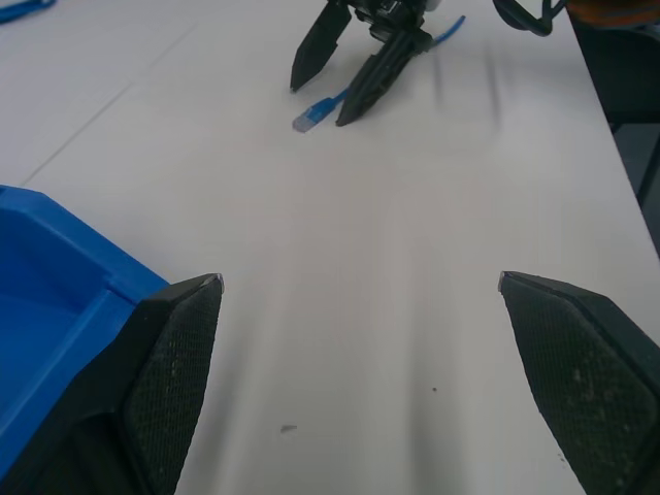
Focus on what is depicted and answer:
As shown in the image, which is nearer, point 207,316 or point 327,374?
point 207,316

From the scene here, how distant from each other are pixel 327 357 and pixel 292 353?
0.02 metres

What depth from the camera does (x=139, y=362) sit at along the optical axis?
0.06m

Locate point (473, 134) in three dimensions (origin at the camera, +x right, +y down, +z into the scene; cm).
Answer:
(10.4, -8.3, 29.3)

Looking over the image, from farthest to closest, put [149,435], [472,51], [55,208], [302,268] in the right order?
1. [472,51]
2. [302,268]
3. [55,208]
4. [149,435]

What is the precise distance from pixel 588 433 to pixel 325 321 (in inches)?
5.51

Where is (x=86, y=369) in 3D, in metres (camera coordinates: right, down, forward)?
(-0.038, 0.019, 0.062)

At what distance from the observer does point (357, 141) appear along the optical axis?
0.29 meters

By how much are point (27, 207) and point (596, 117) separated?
35.7 cm

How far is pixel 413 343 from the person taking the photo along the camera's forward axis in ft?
0.63

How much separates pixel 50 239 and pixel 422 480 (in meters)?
0.17

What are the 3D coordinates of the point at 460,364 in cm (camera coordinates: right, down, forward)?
(5.9, 5.2, 18.3)

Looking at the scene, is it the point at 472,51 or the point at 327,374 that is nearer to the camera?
the point at 327,374

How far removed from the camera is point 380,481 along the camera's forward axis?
154 mm

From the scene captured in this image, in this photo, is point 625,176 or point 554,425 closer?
point 554,425

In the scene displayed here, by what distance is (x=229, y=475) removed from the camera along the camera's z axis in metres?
0.16

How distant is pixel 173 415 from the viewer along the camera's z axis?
0.07 m

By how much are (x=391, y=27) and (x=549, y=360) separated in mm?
279

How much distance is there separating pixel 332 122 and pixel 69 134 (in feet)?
0.70

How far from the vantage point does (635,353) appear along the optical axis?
0.06m

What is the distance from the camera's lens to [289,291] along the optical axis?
21.3 cm

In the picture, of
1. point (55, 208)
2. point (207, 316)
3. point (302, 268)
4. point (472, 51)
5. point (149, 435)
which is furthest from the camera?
point (472, 51)

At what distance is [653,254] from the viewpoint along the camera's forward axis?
0.708 ft
